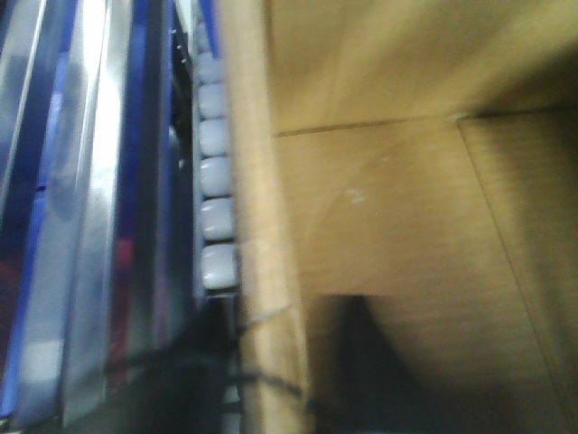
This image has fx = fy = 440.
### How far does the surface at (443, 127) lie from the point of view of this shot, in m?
0.326 m

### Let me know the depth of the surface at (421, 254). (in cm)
28.9 cm

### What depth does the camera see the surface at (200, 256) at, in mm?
301 mm

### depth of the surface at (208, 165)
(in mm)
338 mm

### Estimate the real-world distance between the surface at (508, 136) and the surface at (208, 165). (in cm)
22.1 cm

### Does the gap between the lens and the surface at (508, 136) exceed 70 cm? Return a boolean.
false

